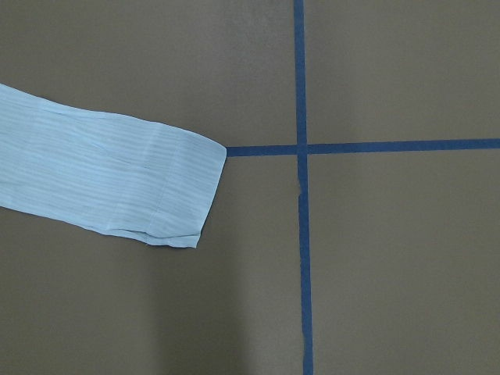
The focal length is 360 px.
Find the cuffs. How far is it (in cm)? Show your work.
Position in the image: (186, 187)
Opposite edges: (169, 244), (207, 139)
Apparent size = sqrt((207 - 169)^2 + (244 - 139)^2) = 112 px
Real size: about 11.1 cm
Distance from the camera = focal length * real size / apparent size = 360 * 11.1 / 112 = 35.7 cm
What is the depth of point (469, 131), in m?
0.354
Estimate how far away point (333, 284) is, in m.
0.353
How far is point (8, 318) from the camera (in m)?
0.365
